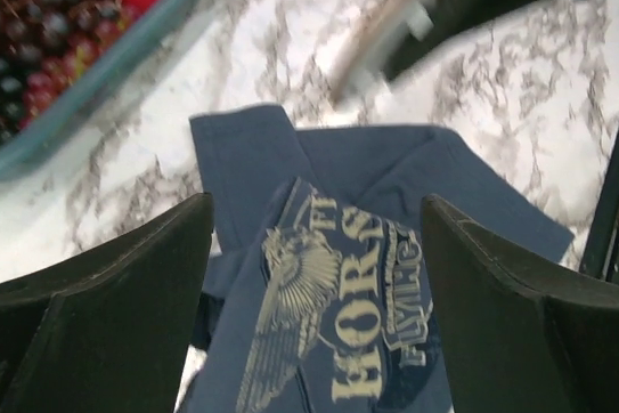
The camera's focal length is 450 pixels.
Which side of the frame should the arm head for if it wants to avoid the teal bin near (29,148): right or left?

right

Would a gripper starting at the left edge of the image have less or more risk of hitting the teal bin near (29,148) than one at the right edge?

more

